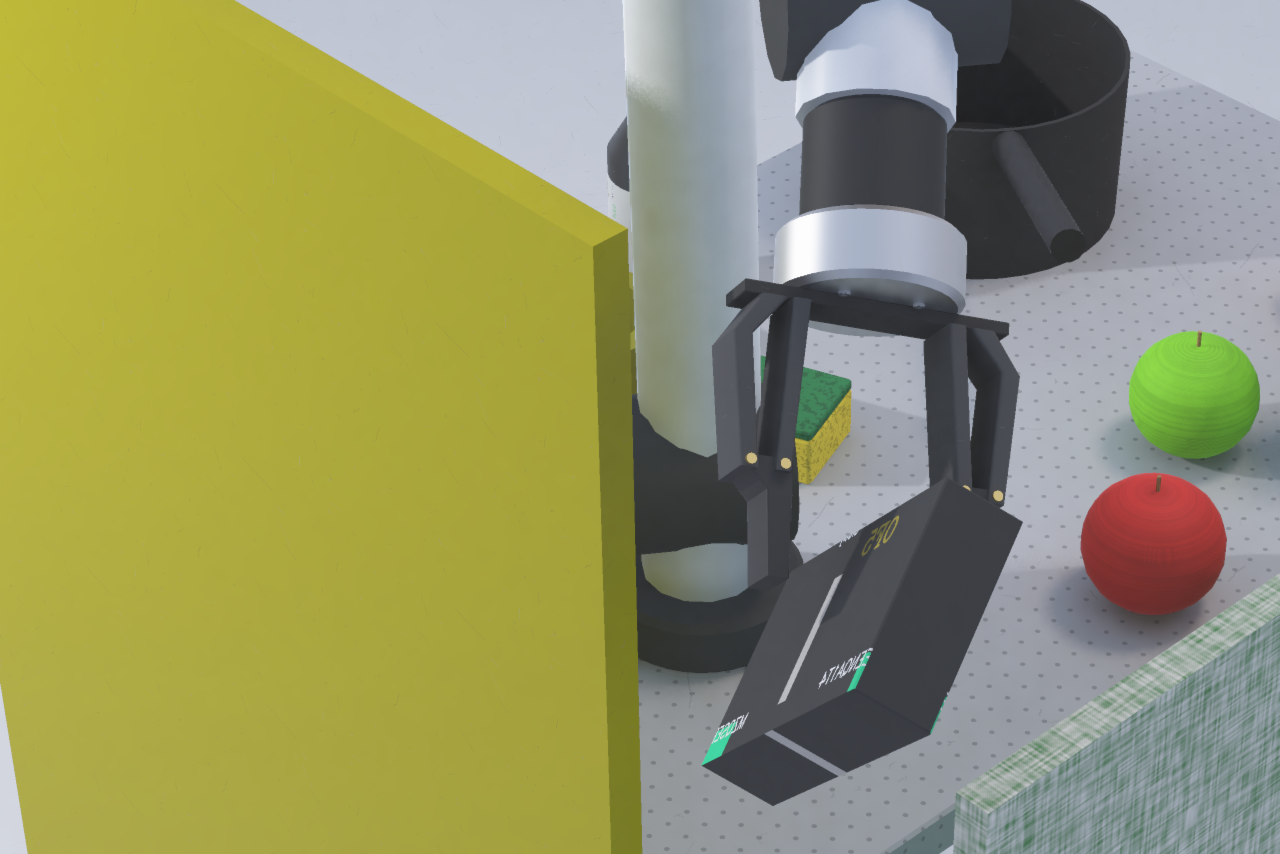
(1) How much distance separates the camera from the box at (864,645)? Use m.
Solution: 1.40m
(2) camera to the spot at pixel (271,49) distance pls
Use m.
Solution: 1.64m
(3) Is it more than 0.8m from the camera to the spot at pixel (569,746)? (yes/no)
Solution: Yes
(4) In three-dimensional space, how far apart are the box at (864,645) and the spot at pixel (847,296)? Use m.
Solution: 0.18m
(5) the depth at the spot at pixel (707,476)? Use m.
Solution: 1.97m
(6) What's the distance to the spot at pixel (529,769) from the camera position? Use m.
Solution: 1.74m
